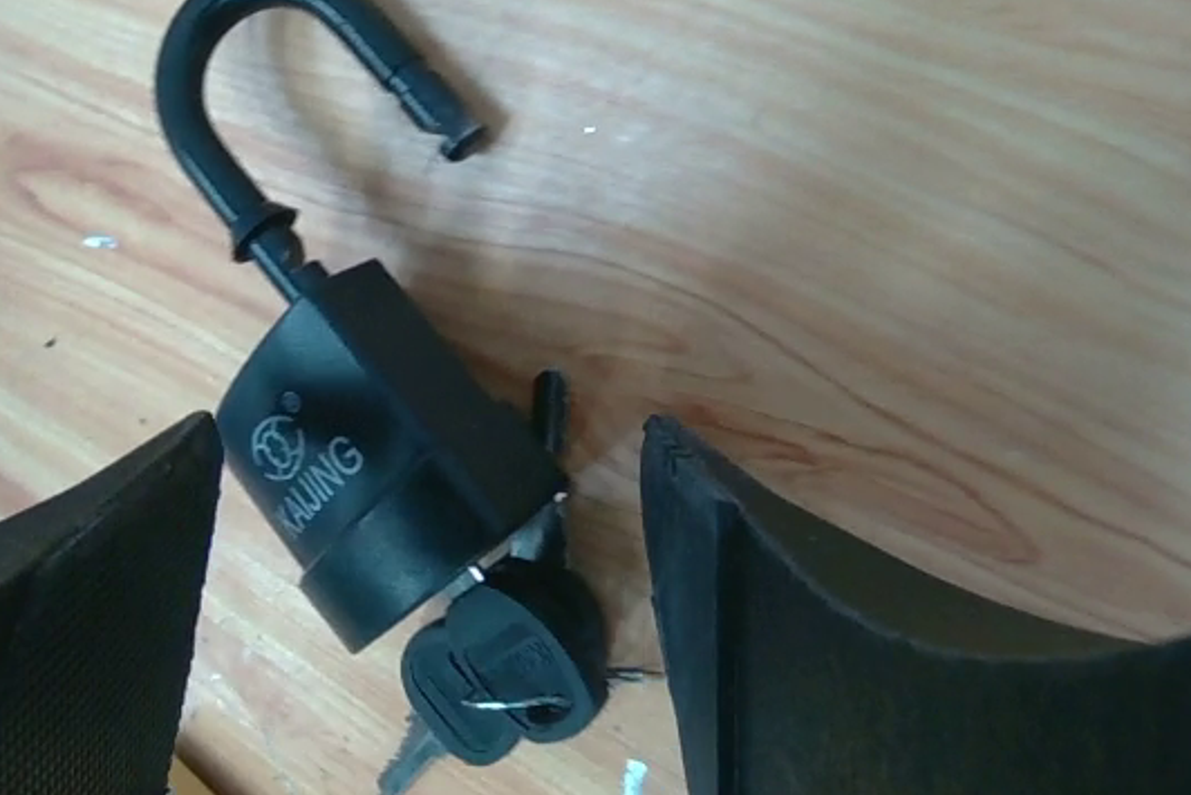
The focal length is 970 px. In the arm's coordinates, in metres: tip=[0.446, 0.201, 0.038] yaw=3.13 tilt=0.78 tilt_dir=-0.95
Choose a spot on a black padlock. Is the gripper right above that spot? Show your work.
Black padlock: at (383, 444)
Going straight down, the gripper lands at: (434, 440)
Gap right in the image ≈ -0.002 m
Gap up in the image ≈ 0.002 m
Image right, in the arm's axes = (cos(yaw), sin(yaw)) = (cos(3.13), sin(3.13)) = (-1.000, 0.012)
Image up, in the arm's axes = (-sin(yaw), cos(yaw)) = (-0.012, -1.000)
Move = gap right * image right + gap up * image up = -0.002 * (-1.000, 0.012) + 0.002 * (-0.012, -1.000) = (0.002, -0.002) m
New position = tip + move = (0.446, 0.201) + (0.002, -0.002) = (0.448, 0.199) m
Distance to move = sqrt(0.002^2 + (-0.002)^2) = 0.003 m
Lined up (within 0.02 m)? 0.003 < 0.02, so yes
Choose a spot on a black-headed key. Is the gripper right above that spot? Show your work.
Black-headed key: at (500, 661)
Going straight down, the gripper lands at: (434, 440)
Gap right in the image ≈ 0.012 m
Gap up in the image ≈ -0.036 m
Image right, in the arm's axes = (cos(yaw), sin(yaw)) = (cos(3.13), sin(3.13)) = (-1.000, 0.012)
Image up, in the arm's axes = (-sin(yaw), cos(yaw)) = (-0.012, -1.000)
Move = gap right * image right + gap up * image up = 0.012 * (-1.000, 0.012) + (-0.036) * (-0.012, -1.000) = (-0.012, 0.036) m
New position = tip + move = (0.446, 0.201) + (-0.012, 0.036) = (0.434, 0.237) m
Distance to move = sqrt((-0.012)^2 + 0.036^2) = 0.038 m
Lined up (within 0.02 m)? 0.038 >= 0.02, so no
